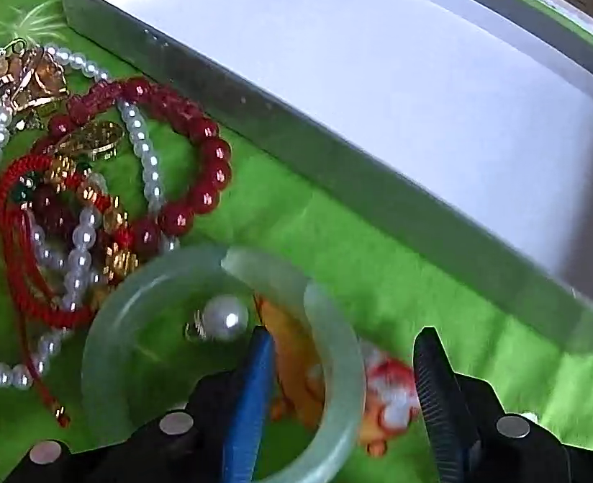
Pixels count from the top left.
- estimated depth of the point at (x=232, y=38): 198 millimeters
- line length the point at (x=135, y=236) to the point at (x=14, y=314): 53 millimeters
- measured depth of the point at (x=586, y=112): 202 millimeters
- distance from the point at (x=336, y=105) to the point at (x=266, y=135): 41 millimeters
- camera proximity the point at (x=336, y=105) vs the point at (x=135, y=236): The point at (x=135, y=236)
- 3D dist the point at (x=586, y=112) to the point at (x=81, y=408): 271 millimeters
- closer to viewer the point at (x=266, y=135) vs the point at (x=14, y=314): The point at (x=14, y=314)
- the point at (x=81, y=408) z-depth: 115 millimeters
